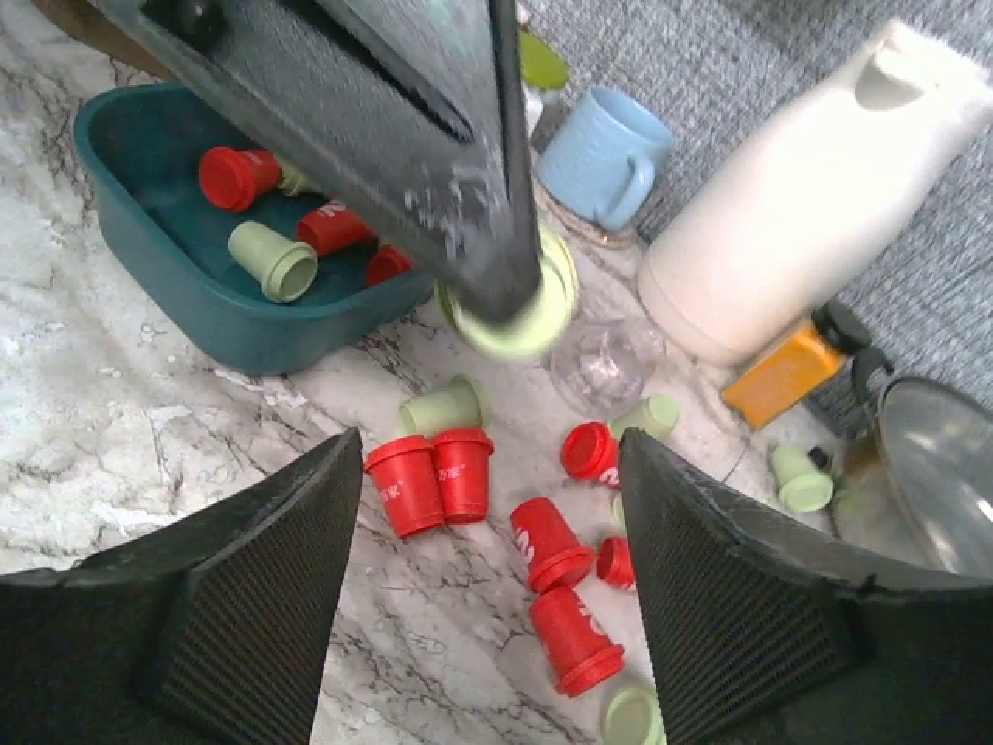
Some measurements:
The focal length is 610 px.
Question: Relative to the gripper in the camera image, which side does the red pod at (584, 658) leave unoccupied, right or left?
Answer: left

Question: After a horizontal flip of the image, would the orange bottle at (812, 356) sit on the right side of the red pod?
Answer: no

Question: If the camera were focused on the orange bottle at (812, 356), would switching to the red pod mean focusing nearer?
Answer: yes

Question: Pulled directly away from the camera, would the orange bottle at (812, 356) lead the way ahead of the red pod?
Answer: yes

